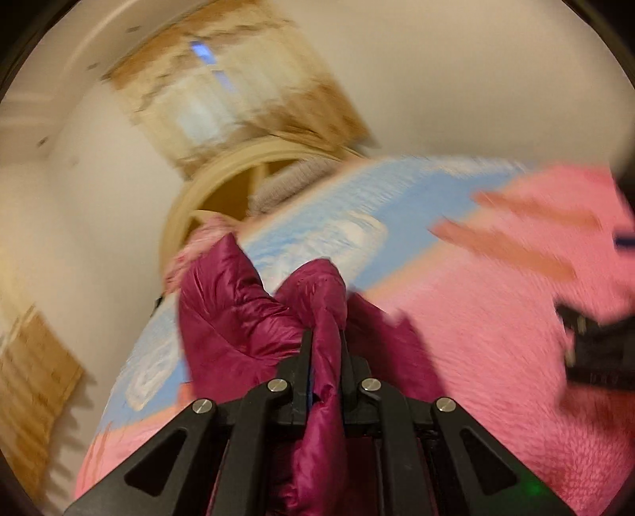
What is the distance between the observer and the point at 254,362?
0.457ft

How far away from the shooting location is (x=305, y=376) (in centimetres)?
8.1

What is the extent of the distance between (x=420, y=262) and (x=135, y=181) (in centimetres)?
212.4

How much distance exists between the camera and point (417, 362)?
206 millimetres

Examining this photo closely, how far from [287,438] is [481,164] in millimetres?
720

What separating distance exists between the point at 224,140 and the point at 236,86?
1.458 feet

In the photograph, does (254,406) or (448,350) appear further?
(448,350)

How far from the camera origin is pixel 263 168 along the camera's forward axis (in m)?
1.61

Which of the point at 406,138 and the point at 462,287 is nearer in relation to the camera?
the point at 462,287

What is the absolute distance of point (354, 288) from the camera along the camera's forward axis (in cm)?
38.0

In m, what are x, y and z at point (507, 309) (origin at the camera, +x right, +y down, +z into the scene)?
(0.190, 0.036, 0.193)

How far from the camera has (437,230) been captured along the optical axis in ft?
1.25

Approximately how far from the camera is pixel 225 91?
1.33m

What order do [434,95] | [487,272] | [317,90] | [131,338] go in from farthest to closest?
[131,338] > [317,90] > [434,95] > [487,272]

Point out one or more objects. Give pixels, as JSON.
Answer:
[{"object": "magenta quilted puffer jacket", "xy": [234, 317]}]

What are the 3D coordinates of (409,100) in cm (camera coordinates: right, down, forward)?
(70.3, -135.7, 146.5)

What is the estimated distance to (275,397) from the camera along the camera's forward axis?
0.07 meters

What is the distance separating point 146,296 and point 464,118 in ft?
9.40
